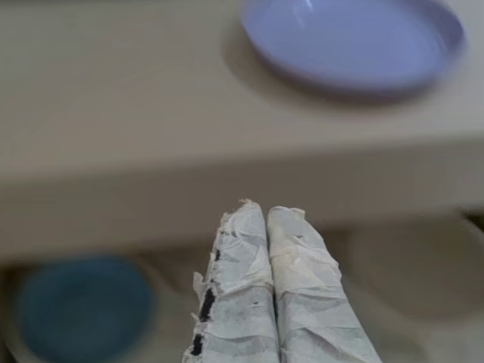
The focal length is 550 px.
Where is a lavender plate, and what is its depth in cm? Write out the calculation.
Position in the image: (347, 30)
Opposite edges: (244, 26), (464, 37)
Span in the image = √((464 - 244)² + (37 - 26)²) = 220 px
Actual span ≈ 19.3 cm
Distance from the camera = focal length × actual span / span in the image = 550 × 19.3 / 220 = 48.2 cm
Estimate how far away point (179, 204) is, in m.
0.427
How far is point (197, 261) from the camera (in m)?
0.852
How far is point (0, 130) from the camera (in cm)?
41.2
